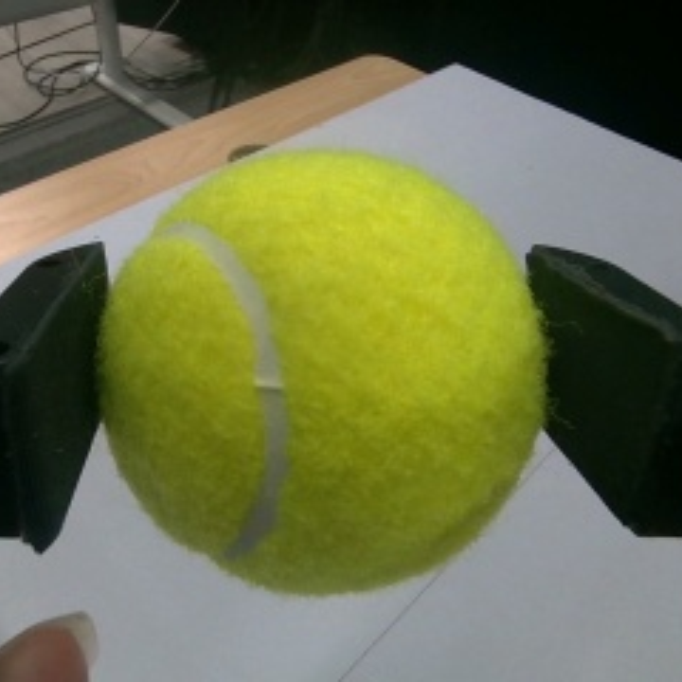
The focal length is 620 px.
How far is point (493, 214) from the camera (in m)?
0.440
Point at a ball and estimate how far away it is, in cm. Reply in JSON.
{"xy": [319, 370], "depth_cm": 7.9}
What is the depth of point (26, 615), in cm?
23.5
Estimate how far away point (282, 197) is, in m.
0.087
